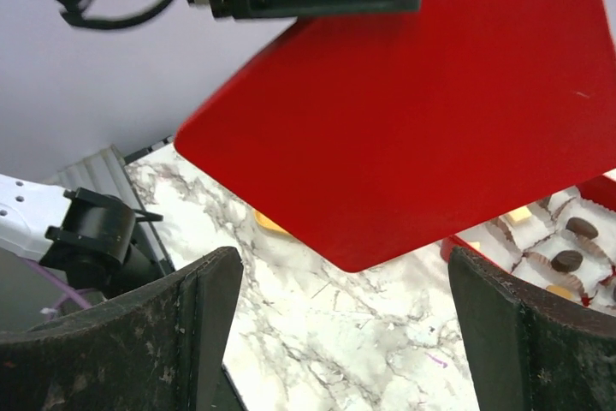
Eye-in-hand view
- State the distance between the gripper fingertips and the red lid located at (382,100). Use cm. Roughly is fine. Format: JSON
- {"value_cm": 10}
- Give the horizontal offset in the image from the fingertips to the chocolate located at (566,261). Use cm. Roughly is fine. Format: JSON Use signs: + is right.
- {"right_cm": 26}
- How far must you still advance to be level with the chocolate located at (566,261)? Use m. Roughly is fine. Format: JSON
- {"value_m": 0.15}
